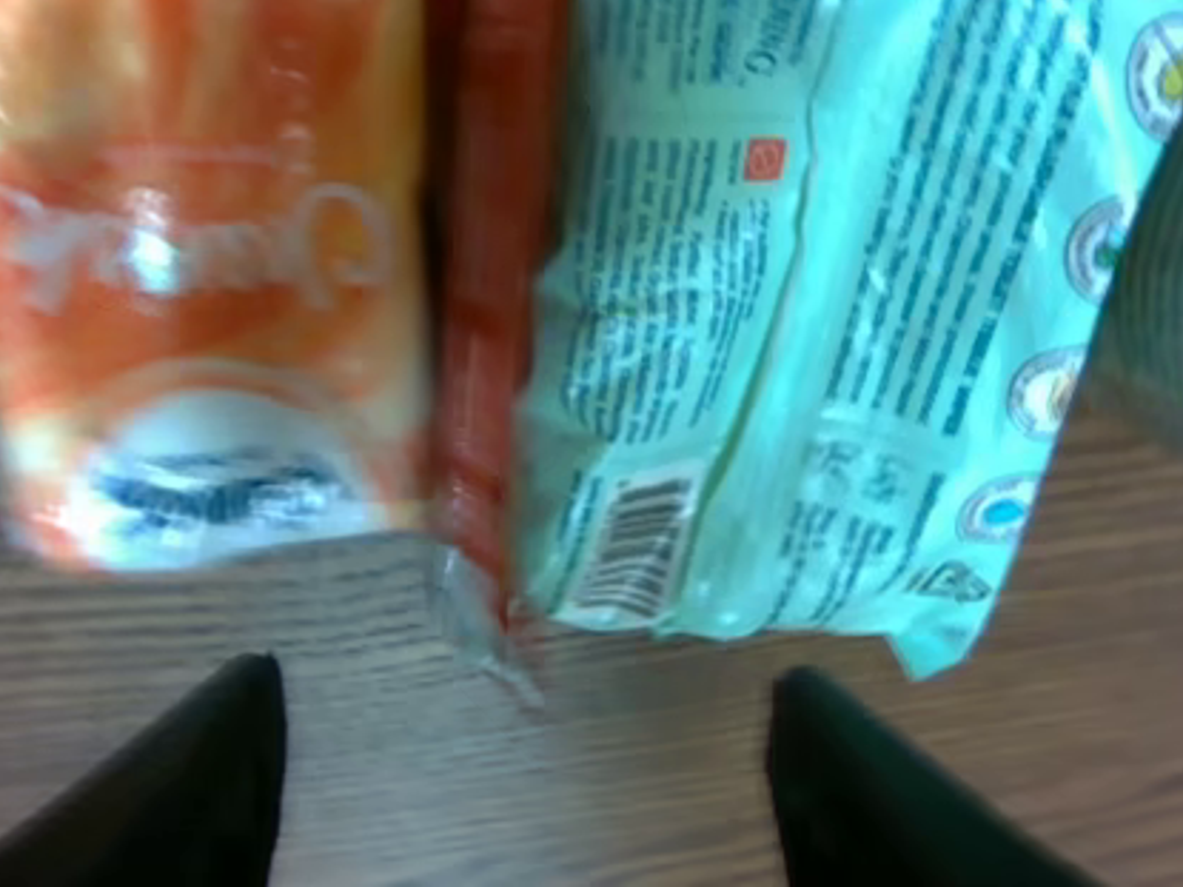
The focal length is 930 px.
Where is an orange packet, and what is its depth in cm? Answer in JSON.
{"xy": [175, 58], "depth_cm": 9.5}
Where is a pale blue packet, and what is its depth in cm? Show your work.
Pixel: (882, 44)
Edges: (564, 212), (1111, 272)
Size in the image = √((1111 - 564)² + (272 - 212)²) = 550 px
True size ≈ 6.3 cm
Distance = focal length · true size / size in the image = 930 · 6.3 / 550 = 10.7 cm
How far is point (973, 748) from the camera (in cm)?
18.2
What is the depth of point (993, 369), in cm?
11.0
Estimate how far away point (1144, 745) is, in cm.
18.7
